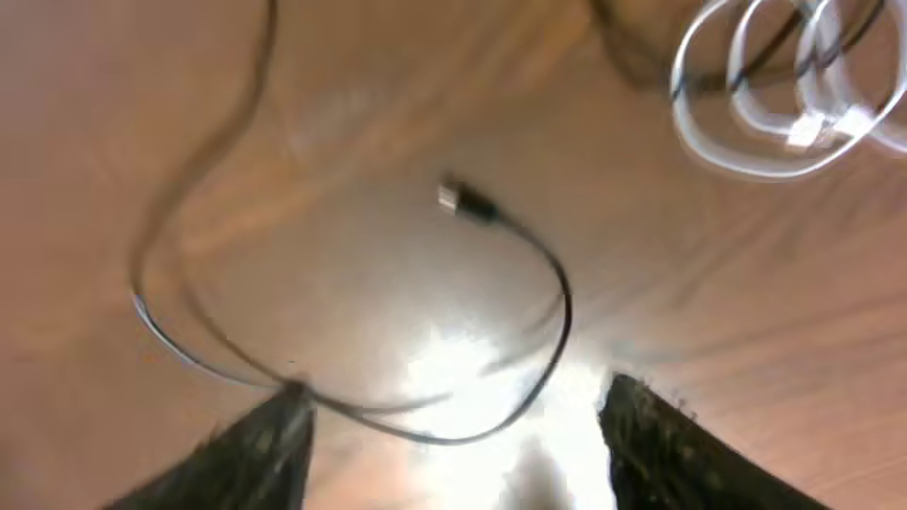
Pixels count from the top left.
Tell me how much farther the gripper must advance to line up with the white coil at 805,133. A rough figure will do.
Close to 21 cm.

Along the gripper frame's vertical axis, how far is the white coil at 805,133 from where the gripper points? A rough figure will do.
It's 2 cm up in the gripper's frame.

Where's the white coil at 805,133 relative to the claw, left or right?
That's right.

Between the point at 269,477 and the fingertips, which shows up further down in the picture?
In the picture, the point at 269,477 appears further down.

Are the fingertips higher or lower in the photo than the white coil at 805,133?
The fingertips are lower in the photo.

